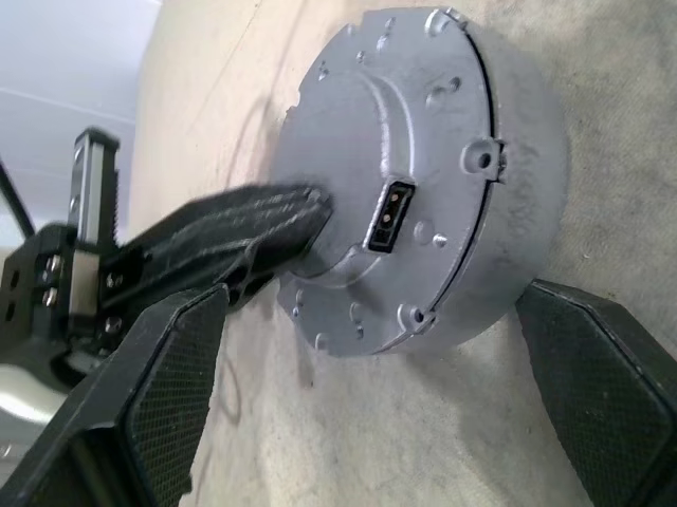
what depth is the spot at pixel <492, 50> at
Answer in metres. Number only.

0.084

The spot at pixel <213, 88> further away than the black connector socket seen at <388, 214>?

Yes.

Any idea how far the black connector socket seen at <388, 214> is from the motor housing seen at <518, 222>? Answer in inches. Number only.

1.1

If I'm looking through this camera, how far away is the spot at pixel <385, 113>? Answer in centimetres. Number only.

9.6

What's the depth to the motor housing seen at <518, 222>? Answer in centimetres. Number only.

8.3

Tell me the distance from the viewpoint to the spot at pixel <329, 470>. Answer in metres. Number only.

0.156

